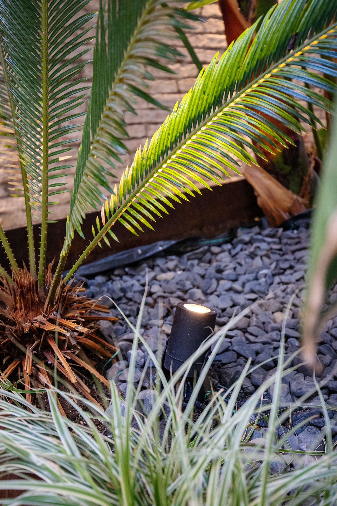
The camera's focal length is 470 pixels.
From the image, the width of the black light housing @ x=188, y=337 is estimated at 2.3 inches.
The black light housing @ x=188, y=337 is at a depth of 26.0 inches.
